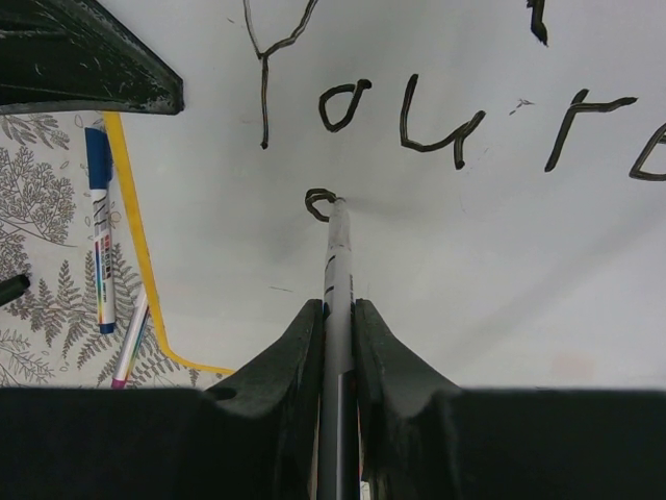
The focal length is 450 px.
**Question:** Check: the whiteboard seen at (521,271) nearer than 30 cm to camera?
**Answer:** Yes.

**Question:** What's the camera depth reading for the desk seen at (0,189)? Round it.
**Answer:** Depth: 31 cm.

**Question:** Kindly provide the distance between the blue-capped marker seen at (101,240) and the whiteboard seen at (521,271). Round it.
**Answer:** 27 cm

